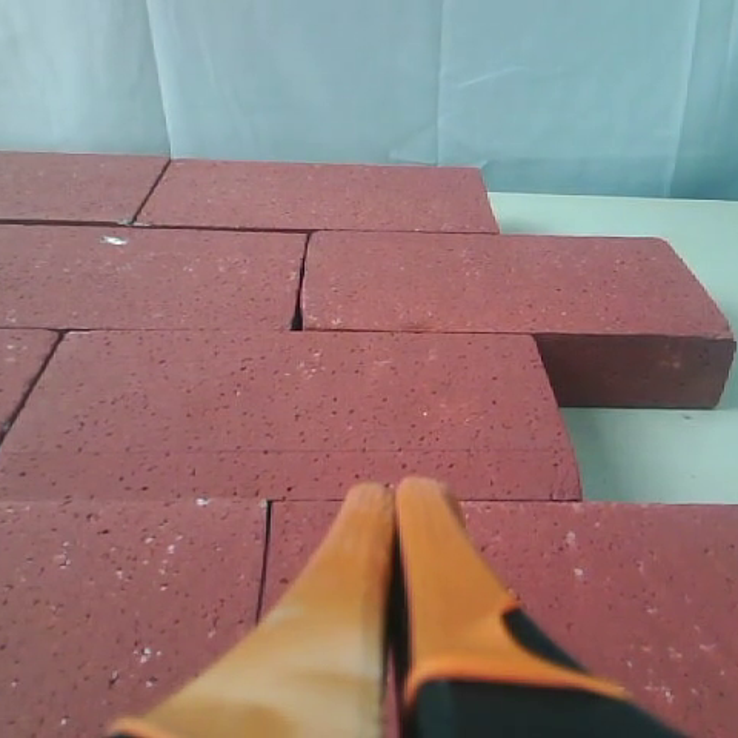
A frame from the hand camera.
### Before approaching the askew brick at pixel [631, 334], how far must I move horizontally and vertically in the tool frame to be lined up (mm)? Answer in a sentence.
The gripper should go 126 mm right and 68 mm down.

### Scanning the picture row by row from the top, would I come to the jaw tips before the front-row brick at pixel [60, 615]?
Yes.

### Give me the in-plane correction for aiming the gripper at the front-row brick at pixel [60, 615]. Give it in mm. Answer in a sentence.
It needs 109 mm left and 100 mm down.

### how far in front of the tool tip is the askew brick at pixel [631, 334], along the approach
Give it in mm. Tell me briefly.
Something like 277 mm.

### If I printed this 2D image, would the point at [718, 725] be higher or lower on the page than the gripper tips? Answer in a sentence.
The point at [718, 725] is lower in the 2D image.

